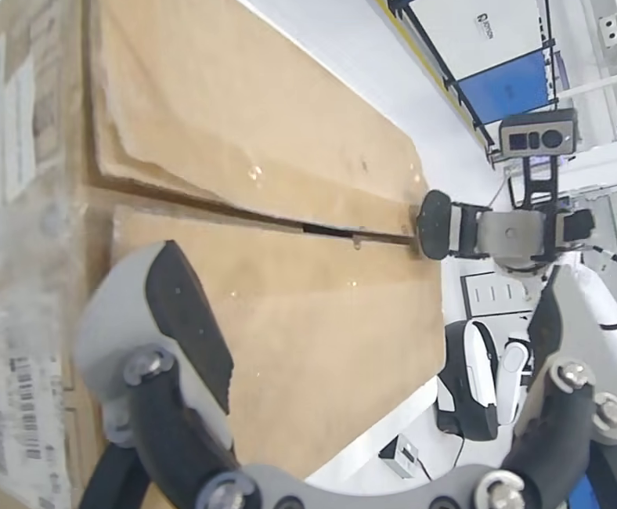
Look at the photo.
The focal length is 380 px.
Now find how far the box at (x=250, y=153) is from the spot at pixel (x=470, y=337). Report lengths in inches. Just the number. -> 87.5
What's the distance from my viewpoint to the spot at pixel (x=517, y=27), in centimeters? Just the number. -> 284.1
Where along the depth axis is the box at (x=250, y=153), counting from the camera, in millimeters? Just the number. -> 178
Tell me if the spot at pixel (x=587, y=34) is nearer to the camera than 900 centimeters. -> Yep
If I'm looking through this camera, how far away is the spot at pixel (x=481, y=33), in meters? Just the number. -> 2.930
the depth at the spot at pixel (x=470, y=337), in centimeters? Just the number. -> 209.6
